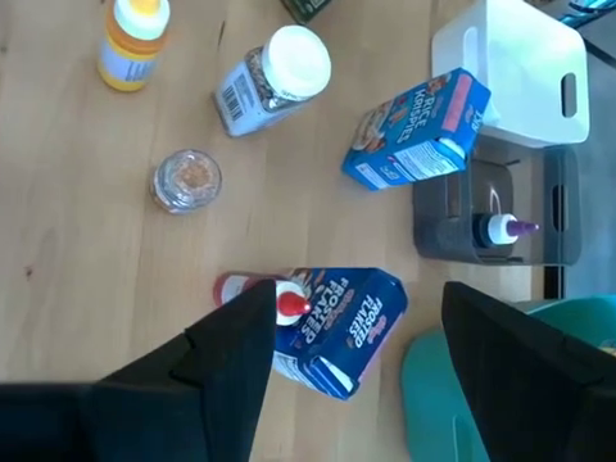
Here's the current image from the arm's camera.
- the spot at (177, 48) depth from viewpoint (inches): 13.1
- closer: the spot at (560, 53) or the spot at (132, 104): spot at (132, 104)
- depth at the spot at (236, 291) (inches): 12.0
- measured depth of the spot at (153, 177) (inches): 12.5
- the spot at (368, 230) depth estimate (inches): 16.4
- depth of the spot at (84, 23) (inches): 11.9
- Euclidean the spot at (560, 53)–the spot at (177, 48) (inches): 18.0
